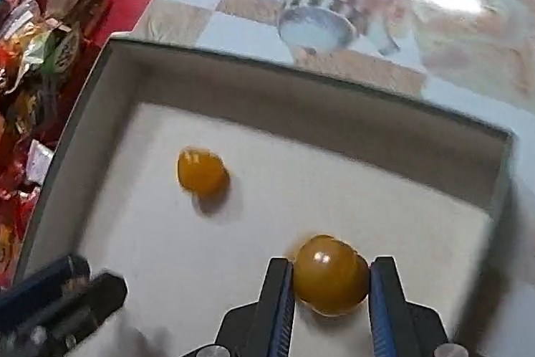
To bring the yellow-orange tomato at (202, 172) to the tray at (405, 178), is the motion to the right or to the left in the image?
Right
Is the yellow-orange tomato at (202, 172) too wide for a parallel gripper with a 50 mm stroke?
No
